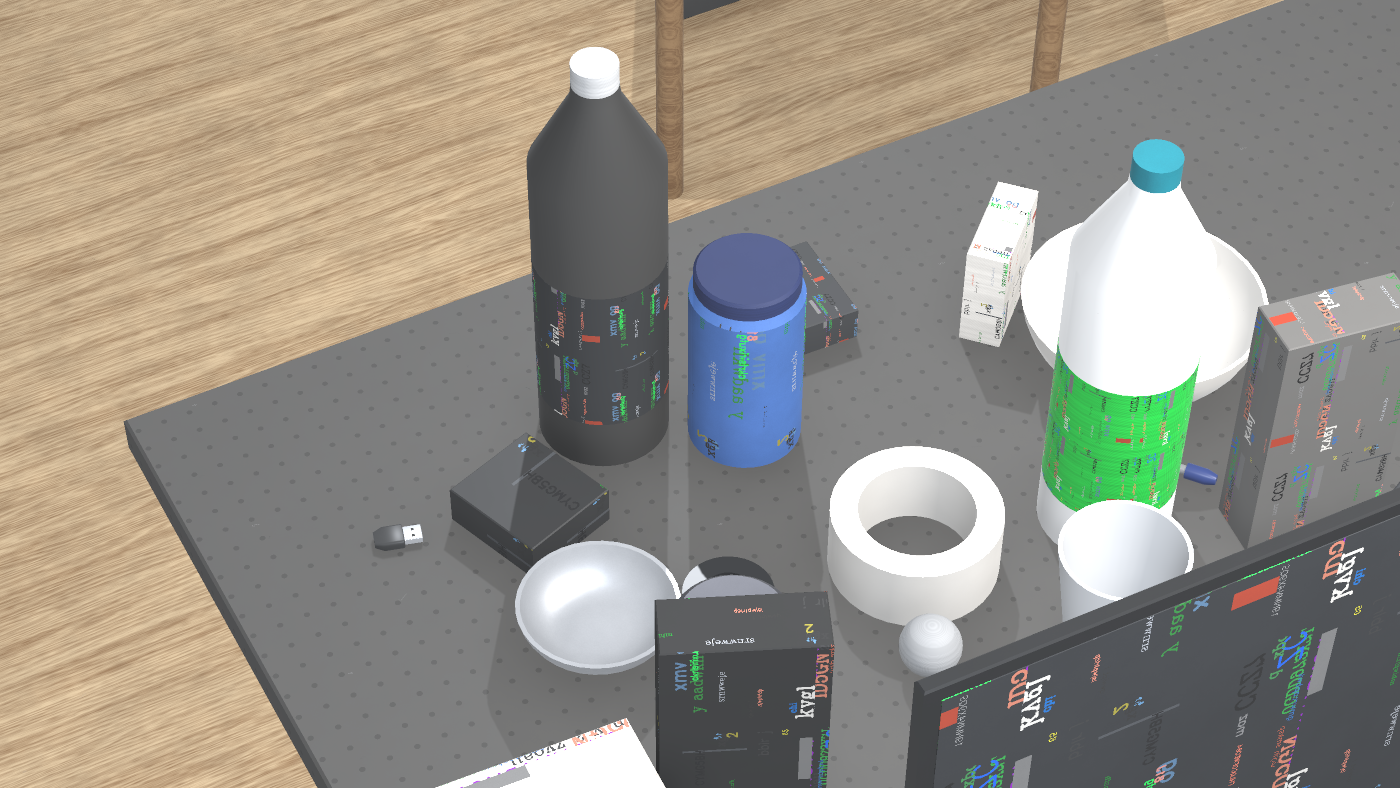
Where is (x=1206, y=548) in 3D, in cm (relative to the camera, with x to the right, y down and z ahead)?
(33.0, 10.1, 191.4)

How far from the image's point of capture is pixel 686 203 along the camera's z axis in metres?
3.08

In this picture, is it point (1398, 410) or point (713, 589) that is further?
point (1398, 410)

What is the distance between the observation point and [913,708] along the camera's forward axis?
1219 millimetres

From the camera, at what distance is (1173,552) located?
1.81 metres

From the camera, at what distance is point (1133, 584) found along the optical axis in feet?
6.08

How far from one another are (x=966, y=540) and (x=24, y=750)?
107.4 centimetres

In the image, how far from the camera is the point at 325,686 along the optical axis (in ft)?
6.01

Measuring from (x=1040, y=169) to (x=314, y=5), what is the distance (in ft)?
4.43

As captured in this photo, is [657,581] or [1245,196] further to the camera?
[1245,196]

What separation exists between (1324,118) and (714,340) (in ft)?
1.95

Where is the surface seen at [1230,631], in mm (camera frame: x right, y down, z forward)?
(231, 104, 1282)

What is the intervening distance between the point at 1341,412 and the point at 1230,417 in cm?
16.2

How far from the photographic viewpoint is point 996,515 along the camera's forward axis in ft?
6.13

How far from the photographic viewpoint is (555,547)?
6.211 ft

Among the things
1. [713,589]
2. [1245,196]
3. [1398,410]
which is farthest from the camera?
[1245,196]

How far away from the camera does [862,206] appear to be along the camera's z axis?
214.2 cm
